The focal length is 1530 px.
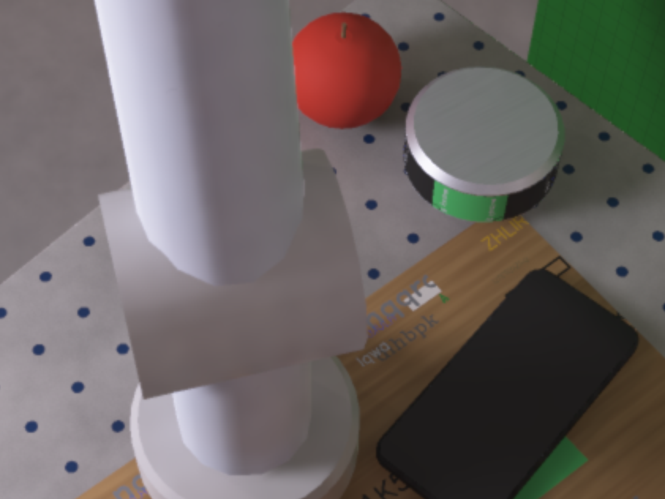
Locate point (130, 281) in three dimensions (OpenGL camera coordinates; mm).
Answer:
(-76, -12, -574)

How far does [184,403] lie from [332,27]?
0.250 m

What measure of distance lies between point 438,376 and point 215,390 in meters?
0.168

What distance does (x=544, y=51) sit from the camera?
3.951 feet

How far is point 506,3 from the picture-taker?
2.088 m

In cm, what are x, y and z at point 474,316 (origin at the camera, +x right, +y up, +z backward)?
(7.4, -3.5, -80.3)

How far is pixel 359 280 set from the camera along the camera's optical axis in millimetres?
588

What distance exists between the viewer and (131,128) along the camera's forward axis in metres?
0.534

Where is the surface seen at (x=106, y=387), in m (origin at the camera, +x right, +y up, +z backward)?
(-0.115, -0.071, -0.781)

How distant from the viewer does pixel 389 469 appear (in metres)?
0.754

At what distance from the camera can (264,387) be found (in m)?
0.645

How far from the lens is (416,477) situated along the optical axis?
748 millimetres

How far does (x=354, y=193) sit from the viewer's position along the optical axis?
84.4cm

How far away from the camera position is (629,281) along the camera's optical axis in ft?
2.678
